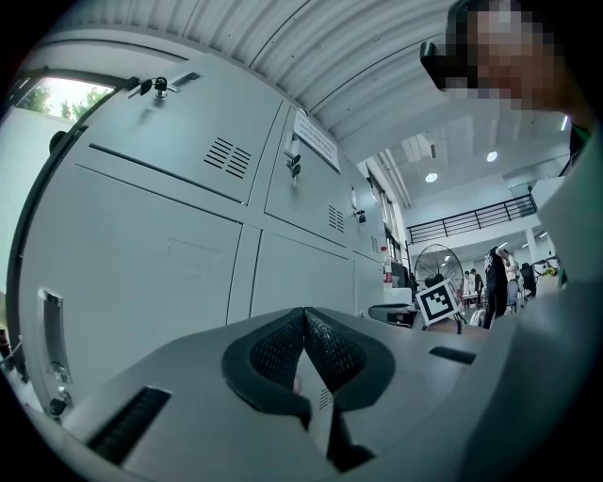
Need the closer of the spot at (171, 198) and the spot at (412, 141) to the camera.
=> the spot at (171, 198)
Need the closer of the spot at (284, 108) and the spot at (340, 181) to the camera.
=> the spot at (284, 108)
Need the closer of the spot at (431, 245) and the spot at (196, 317) to the camera.
=> the spot at (196, 317)
What depth does the camera see the spot at (359, 166) at?
=> around 87.5 inches
